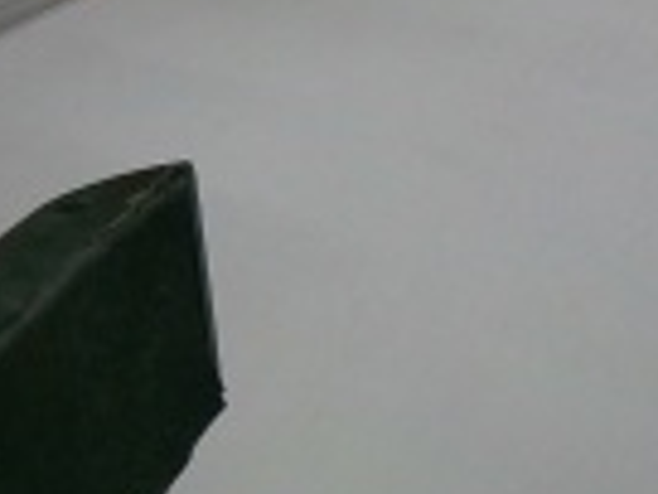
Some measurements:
Q1. Point [486, 176] is how far from the camera?
A1. 27.3 centimeters

Q2. Which is nearest the camera out of point [258, 423] and point [520, 200]?
A2. point [258, 423]

Q3. Tell me the distance between the camera and point [573, 447].
A3. 20.0 centimeters

Q4. Guess how far point [374, 394] is from the lens.
A4. 22.4 centimeters

Q5. Which is more close to camera, point [486, 225] or point [583, 433]?
A5. point [583, 433]

Q6. I'm wondering how far point [520, 200] is from point [374, 394].
A6. 6.8 centimeters

